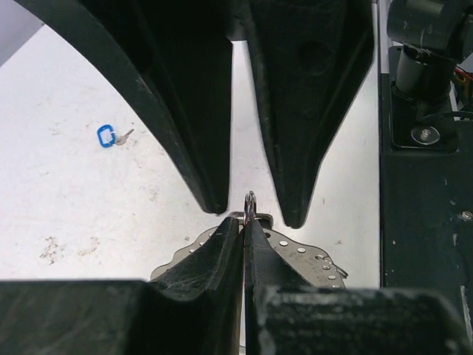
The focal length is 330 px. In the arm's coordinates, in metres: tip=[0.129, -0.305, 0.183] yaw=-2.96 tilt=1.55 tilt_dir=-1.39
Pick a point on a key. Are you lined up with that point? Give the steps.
Key: pixel (122, 137)
Spot straight below the gripper: (277, 329)
Error right in the image ≈ -0.209 m
Error up in the image ≈ 0.258 m
Image right, in the arm's axes = (cos(yaw), sin(yaw)) = (cos(-2.96), sin(-2.96)) = (-0.984, -0.181)
Image up, in the arm's axes = (-sin(yaw), cos(yaw)) = (0.181, -0.984)
Move = error right * image right + error up * image up = -0.209 * (-0.984, -0.181) + 0.258 * (0.181, -0.984) = (0.252, -0.216) m
New position = tip + move = (0.129, -0.305) + (0.252, -0.216) = (0.381, -0.521) m
Distance to move = sqrt(0.252^2 + (-0.216)^2) = 0.332 m
Lined up (within 0.02 m)? 0.332 >= 0.02, so no
